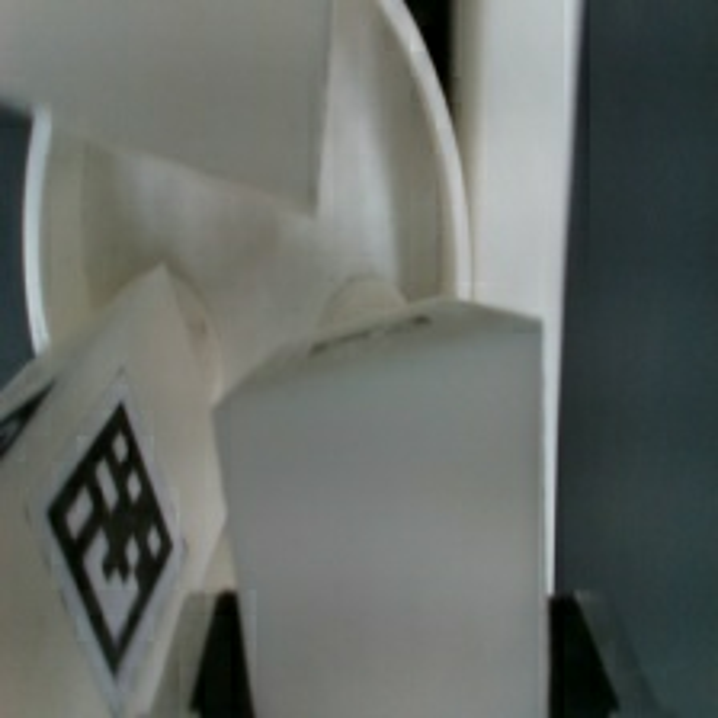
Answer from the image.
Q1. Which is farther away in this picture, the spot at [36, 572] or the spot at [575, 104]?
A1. spot at [575, 104]

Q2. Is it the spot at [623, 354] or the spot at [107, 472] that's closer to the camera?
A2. spot at [107, 472]

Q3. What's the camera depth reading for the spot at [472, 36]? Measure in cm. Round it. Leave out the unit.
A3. 11

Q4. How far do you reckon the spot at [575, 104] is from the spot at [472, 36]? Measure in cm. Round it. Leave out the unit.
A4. 4

